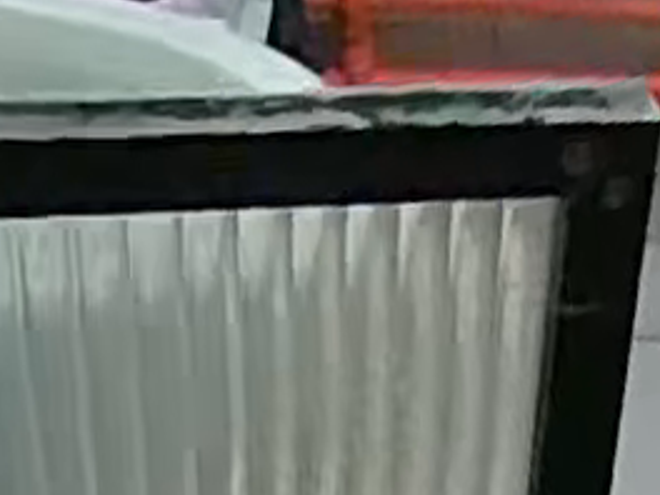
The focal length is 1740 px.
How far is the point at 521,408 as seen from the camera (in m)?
0.432

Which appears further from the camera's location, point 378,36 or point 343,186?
point 378,36

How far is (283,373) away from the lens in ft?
1.579

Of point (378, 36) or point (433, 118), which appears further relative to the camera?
point (378, 36)

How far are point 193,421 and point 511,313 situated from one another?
11.1cm

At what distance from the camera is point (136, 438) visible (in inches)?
18.73

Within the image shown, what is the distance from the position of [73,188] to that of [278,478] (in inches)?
6.80

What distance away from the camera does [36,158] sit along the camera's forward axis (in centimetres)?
35.7

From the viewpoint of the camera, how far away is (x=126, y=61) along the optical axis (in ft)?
3.786

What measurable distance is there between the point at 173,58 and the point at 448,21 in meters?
0.375

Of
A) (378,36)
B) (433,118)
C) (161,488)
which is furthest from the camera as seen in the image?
(378,36)

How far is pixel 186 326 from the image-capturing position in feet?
1.474

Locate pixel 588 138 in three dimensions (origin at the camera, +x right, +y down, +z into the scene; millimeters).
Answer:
(56, -24, 373)

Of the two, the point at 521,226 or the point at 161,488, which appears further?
the point at 161,488

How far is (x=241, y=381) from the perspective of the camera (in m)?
0.477

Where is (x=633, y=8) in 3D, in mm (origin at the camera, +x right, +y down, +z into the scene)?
(255, -202, 1458)

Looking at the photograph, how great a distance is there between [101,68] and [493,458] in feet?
2.454

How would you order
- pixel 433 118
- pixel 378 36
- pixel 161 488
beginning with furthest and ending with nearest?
1. pixel 378 36
2. pixel 161 488
3. pixel 433 118

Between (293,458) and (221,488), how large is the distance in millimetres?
22

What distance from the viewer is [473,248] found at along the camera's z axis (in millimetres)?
396

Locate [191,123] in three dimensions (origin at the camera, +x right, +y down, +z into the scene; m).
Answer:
(-0.028, -0.025, 0.363)

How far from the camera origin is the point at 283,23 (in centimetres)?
148.2

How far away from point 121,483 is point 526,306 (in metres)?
0.139
